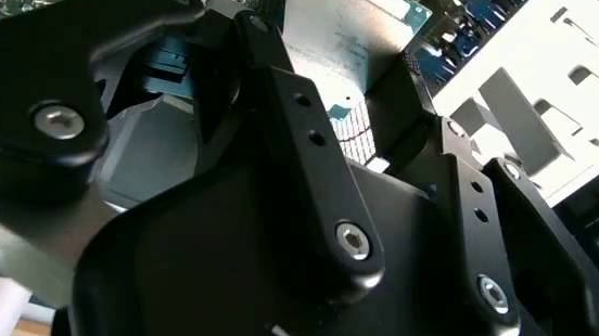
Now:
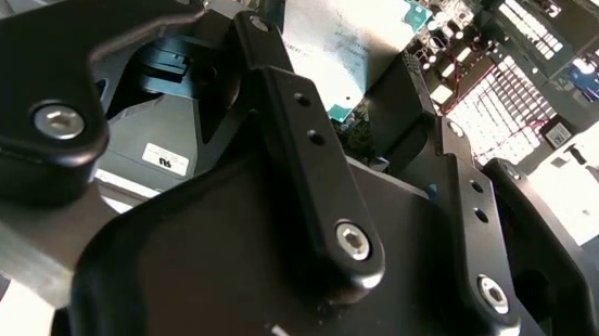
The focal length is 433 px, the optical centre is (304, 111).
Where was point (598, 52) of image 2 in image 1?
[445, 36]
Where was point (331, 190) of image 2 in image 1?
on the gripper
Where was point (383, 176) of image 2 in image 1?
on the gripper
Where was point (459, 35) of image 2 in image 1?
hidden
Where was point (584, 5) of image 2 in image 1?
out of view
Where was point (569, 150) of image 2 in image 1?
hidden
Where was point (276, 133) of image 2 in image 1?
on the gripper
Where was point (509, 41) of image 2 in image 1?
hidden
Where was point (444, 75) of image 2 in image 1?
hidden
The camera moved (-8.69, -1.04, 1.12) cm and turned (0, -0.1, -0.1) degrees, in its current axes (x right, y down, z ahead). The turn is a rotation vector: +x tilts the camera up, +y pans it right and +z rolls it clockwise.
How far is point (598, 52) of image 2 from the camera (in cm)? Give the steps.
Match in image 1: (445, 36)
Lens distortion: small
With the camera's turn undone = (445, 36) rotated by (0, 0.1, 0.1) degrees = (446, 36)
Shift in x = 446 − 598 = -152 px
Pixels from centre = 446 − 304 = 142 px
Depth = (focal length × move right − pixels from centre × move ahead) / shift = (433 × (-8.69) − 142 × 1.12) / (-152) = (-3762.77 − 159.04) / (-152) = -3921.81 / (-152) = 25.8 cm
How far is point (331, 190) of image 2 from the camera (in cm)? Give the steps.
Match in image 1: it moves with the camera, so can't triangulate
Depth ≈ 7.4 cm
